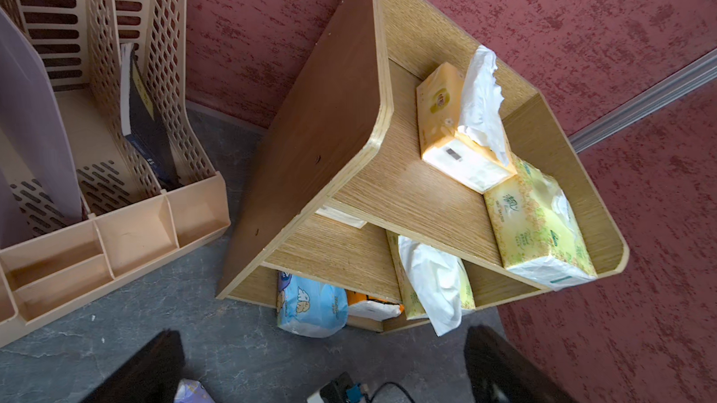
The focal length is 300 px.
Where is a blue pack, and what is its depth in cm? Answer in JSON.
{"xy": [311, 302], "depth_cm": 46.4}
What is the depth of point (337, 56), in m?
0.308
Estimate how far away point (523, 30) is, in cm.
53.4
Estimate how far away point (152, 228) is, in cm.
42.5
